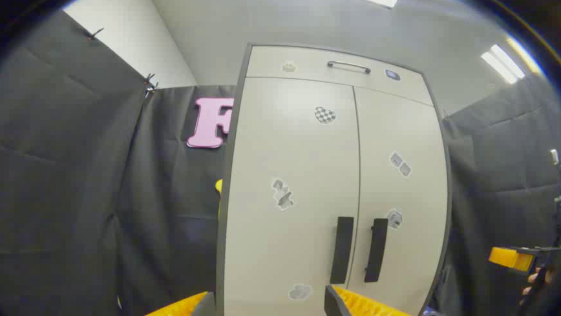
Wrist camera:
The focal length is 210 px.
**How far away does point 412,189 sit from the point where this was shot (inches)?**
16.0

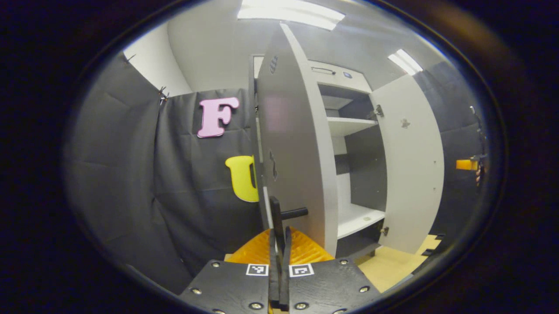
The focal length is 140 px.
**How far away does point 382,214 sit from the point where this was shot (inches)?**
18.7

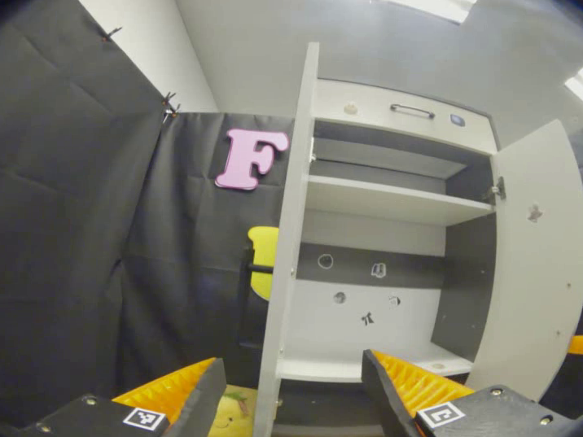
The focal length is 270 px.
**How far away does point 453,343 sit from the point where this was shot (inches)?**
22.6

